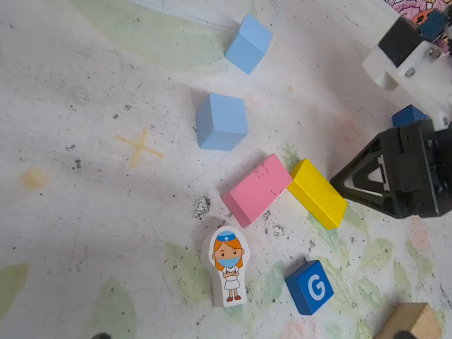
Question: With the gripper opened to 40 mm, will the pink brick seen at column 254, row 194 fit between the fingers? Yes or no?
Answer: Yes

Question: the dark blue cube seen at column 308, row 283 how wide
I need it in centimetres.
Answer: My estimate is 3.3 cm.

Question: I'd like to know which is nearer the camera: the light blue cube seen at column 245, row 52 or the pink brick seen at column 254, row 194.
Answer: It's the pink brick.

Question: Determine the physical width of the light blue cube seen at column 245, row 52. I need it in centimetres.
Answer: About 2.8 cm across.

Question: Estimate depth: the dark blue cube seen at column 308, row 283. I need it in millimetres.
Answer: Around 226 mm.

